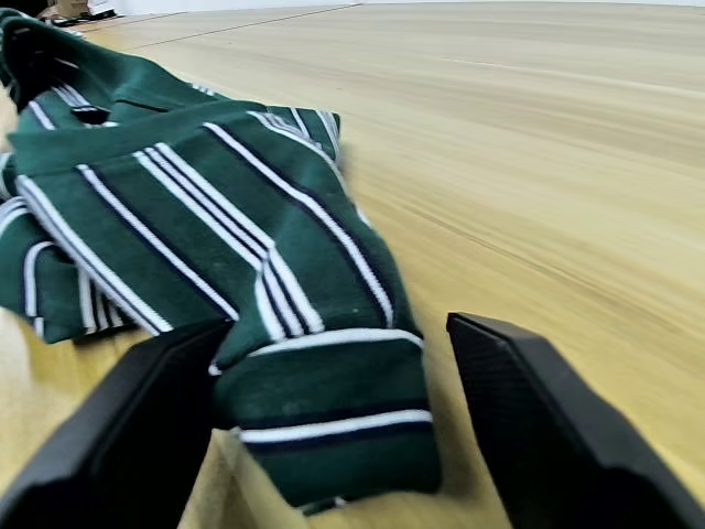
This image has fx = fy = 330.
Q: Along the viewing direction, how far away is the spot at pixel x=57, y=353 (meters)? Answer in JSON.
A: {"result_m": 0.129}
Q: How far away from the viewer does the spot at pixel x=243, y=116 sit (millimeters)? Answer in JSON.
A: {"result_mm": 146}
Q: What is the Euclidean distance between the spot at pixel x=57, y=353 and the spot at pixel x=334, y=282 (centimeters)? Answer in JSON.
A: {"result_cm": 12.0}
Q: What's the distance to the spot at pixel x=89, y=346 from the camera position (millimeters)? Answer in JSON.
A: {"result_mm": 130}
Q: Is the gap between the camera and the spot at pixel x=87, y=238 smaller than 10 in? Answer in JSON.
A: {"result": true}
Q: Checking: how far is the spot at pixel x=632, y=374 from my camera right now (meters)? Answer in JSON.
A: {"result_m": 0.096}
